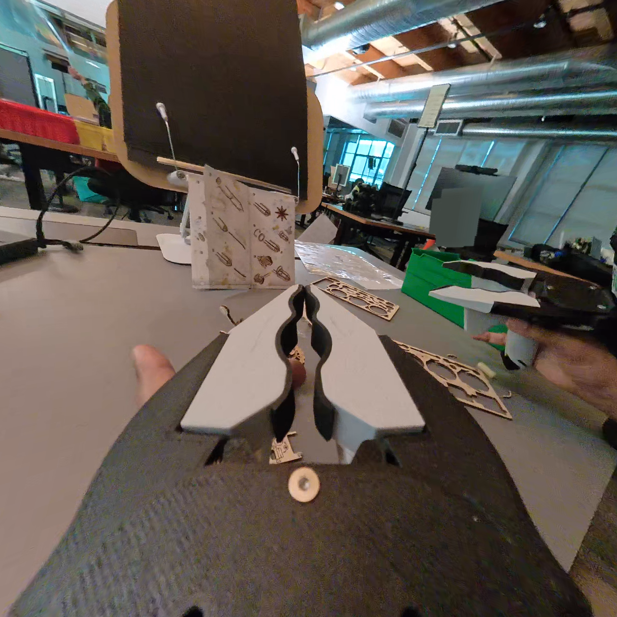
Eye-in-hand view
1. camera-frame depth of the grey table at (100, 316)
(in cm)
~27.6 centimetres
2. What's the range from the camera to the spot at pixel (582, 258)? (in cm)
~122.7 centimetres
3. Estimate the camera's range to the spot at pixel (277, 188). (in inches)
~18.2 inches
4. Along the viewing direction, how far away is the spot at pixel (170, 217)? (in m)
~3.276 metres
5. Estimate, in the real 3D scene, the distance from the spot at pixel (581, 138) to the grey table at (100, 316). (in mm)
~7463 millimetres
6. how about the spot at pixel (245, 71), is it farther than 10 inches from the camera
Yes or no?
yes
